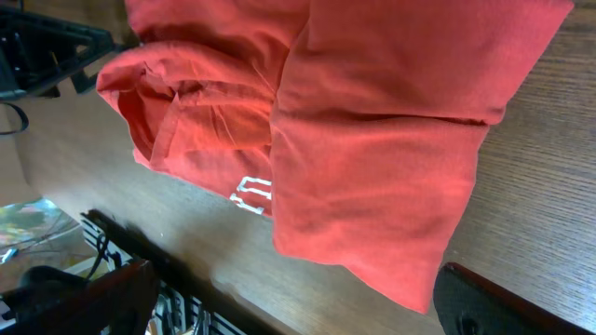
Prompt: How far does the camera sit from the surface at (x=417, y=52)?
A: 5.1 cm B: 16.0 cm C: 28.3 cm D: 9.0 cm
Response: B: 16.0 cm

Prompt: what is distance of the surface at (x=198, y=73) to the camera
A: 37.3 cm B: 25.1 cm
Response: B: 25.1 cm

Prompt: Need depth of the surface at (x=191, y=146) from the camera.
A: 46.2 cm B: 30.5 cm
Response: B: 30.5 cm

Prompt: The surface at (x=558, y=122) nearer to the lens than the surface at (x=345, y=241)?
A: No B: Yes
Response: B: Yes

